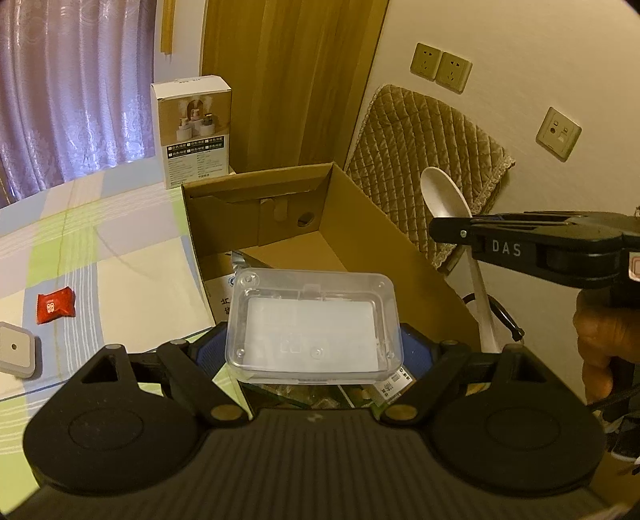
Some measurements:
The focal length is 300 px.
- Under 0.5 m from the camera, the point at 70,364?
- Yes
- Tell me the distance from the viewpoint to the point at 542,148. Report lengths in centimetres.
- 47.9 cm
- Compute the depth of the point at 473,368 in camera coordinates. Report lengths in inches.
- 3.3 in
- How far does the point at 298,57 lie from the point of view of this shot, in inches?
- 24.5 in
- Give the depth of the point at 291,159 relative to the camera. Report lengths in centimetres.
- 85.6 cm
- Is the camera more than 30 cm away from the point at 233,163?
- Yes
